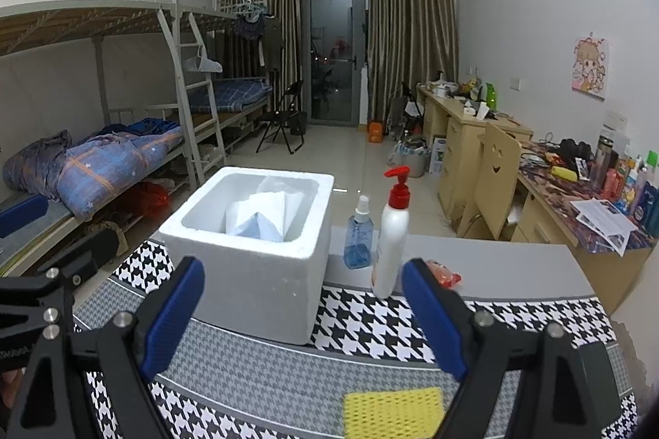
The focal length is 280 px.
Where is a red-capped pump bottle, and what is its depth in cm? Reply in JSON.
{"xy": [389, 234], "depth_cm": 34.3}
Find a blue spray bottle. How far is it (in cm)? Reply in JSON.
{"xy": [359, 239], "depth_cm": 42.8}
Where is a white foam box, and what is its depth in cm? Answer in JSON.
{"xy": [255, 262], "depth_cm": 26.1}
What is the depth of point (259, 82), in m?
3.501
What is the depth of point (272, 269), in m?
0.261
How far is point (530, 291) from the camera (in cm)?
34.8
